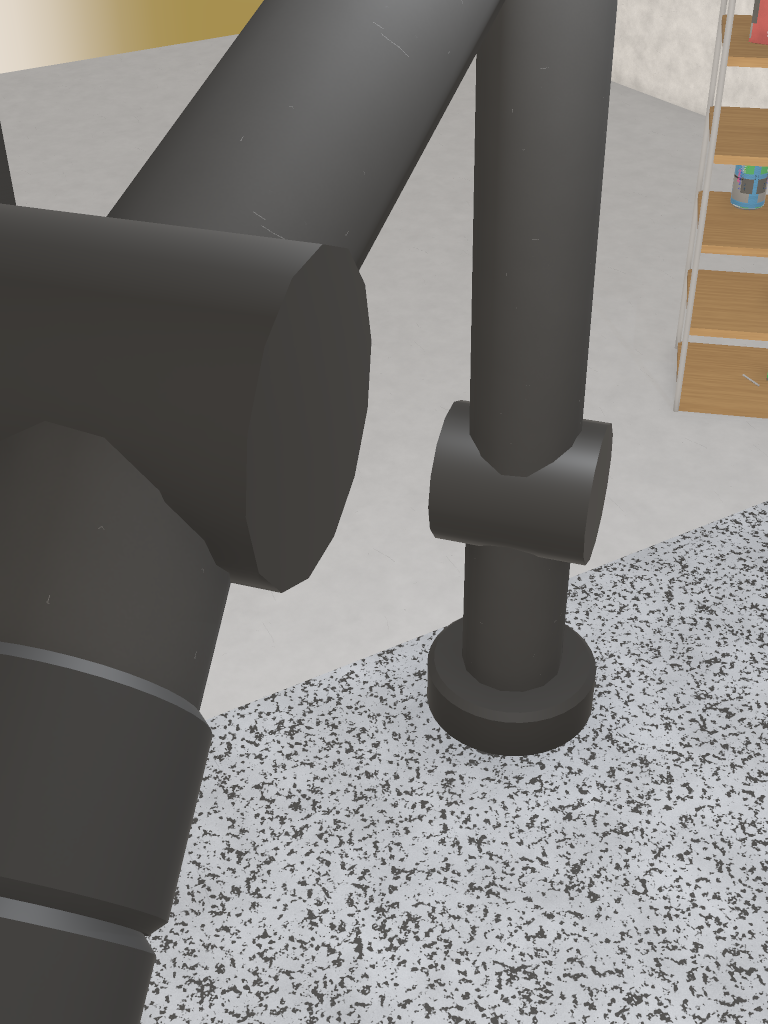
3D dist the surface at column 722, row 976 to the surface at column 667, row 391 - 216 centimetres
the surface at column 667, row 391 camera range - 270 centimetres
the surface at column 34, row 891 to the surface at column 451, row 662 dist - 55 centimetres
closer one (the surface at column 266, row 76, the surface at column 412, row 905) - the surface at column 266, row 76
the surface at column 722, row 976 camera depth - 63 centimetres
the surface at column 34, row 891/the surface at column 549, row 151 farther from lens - the surface at column 549, row 151
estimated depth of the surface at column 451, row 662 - 77 centimetres
